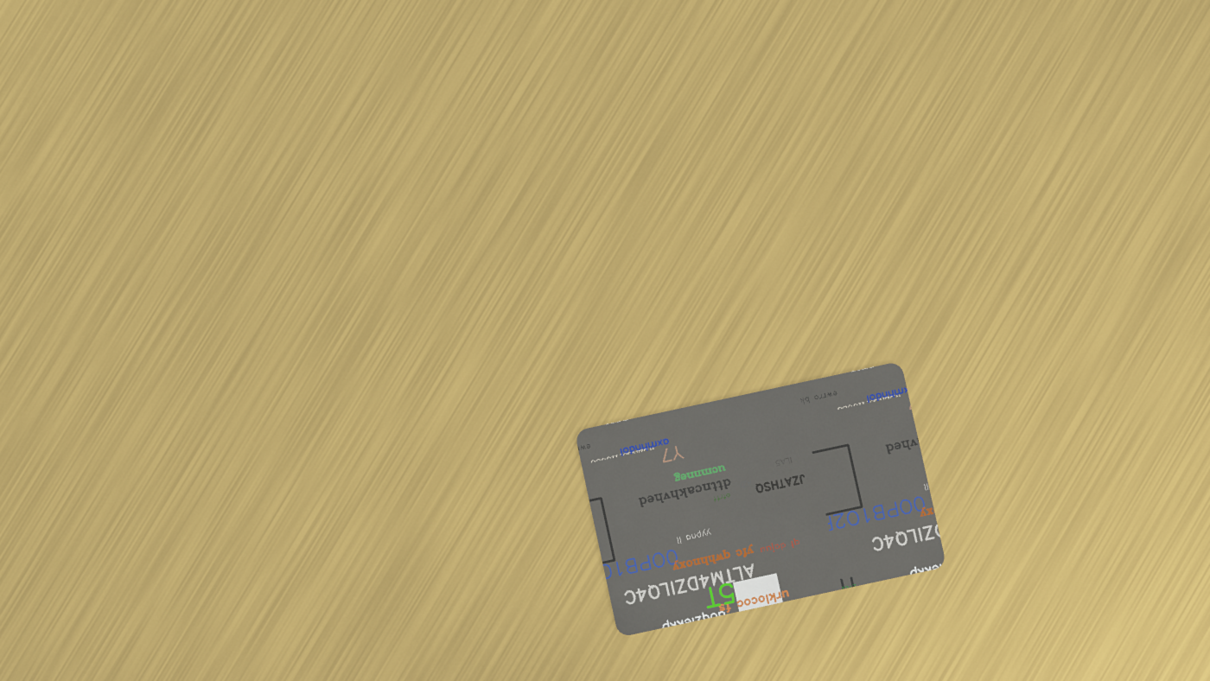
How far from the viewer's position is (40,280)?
673 mm

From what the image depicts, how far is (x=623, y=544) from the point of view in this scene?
26.26 inches

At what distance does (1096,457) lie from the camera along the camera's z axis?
0.669m

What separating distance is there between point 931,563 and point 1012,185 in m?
0.100

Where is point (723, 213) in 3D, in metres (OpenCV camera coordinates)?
(0.031, -0.033, 0.674)

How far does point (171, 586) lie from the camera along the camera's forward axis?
667mm

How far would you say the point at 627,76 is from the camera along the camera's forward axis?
0.677 metres

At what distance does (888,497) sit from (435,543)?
11.7cm

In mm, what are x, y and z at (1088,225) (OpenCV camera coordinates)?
(125, -30, 674)

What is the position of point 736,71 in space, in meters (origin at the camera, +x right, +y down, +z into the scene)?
(0.034, -0.070, 0.677)

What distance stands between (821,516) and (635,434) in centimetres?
5.2

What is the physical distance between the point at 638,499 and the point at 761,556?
0.035m

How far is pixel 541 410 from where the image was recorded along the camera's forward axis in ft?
2.199

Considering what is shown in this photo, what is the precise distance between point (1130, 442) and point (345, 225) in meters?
0.210

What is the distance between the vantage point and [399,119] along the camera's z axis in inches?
26.62

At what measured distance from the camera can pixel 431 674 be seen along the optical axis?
2.183 feet

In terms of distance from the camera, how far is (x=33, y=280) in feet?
2.208
